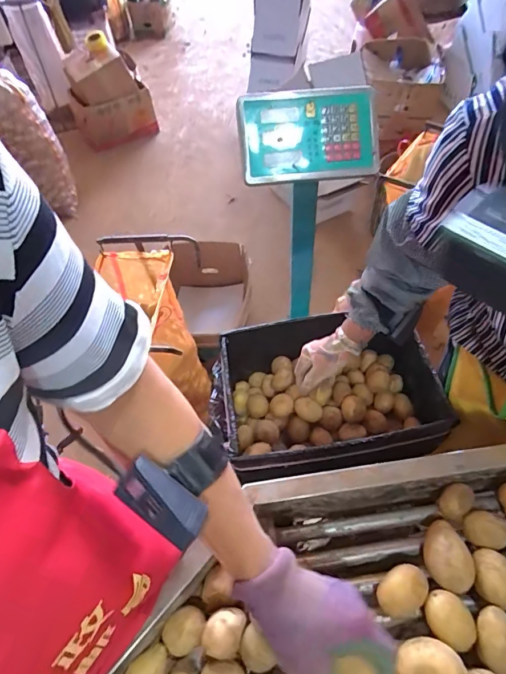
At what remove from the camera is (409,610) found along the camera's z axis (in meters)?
0.436

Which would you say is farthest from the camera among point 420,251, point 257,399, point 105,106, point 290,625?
point 105,106

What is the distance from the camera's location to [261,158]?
28.43 inches

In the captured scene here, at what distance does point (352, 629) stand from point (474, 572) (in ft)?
0.591

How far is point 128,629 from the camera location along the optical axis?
393 mm

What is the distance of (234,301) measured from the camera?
168.8 centimetres

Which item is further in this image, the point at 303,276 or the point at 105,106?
the point at 105,106

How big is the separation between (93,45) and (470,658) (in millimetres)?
2820

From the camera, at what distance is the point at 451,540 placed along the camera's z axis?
45.4 cm

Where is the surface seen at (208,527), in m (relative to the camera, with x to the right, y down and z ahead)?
(-0.036, 0.155, 0.348)

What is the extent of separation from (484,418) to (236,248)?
1.102m

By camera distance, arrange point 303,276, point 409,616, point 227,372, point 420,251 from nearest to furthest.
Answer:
point 409,616 < point 420,251 < point 227,372 < point 303,276

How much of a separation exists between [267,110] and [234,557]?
67.0cm

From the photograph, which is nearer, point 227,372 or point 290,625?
point 290,625

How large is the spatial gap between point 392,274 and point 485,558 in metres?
0.363

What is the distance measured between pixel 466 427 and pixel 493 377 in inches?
6.25

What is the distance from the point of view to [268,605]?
339 mm

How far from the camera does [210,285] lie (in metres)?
1.706

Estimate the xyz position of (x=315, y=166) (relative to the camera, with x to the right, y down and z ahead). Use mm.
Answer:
(111, -302, 712)

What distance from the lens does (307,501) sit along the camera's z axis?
49.3 cm

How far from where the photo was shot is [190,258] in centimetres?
166.4

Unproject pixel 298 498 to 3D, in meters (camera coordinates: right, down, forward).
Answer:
(0.053, 0.187, 0.492)

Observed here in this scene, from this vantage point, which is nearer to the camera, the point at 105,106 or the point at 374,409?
the point at 374,409
